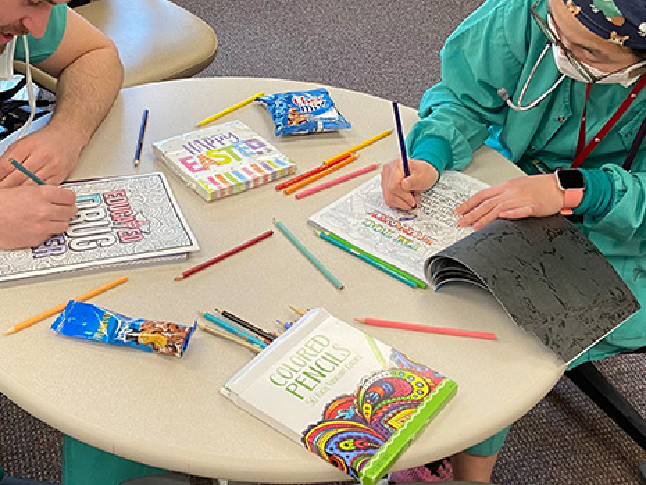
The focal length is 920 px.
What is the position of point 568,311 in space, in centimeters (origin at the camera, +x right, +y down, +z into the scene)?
(31, 9, 119)

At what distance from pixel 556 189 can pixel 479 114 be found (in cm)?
25

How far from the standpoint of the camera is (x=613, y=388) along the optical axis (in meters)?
2.00

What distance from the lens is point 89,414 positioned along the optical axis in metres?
1.00

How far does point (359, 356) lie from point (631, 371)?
127cm

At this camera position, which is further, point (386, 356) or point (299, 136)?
point (299, 136)

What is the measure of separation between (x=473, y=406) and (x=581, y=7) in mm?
567

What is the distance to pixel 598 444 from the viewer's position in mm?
1995

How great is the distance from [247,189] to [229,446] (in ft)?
1.59

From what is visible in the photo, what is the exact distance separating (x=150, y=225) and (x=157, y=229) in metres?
0.01

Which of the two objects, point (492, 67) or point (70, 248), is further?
point (492, 67)

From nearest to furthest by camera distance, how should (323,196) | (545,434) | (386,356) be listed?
1. (386,356)
2. (323,196)
3. (545,434)

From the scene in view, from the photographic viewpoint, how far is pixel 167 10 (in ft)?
7.70

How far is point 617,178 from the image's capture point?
142cm

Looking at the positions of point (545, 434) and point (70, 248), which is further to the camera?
point (545, 434)

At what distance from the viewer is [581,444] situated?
1990mm

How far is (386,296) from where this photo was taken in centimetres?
121

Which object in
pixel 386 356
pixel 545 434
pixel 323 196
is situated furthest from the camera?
pixel 545 434

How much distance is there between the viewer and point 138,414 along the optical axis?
101 centimetres

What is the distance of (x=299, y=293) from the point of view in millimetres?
1197

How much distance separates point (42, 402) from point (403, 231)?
0.56 m

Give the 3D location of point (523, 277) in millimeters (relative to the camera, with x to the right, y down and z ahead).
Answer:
(257, 44, 1208)

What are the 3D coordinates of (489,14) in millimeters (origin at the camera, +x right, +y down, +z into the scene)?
(274, -376, 1515)
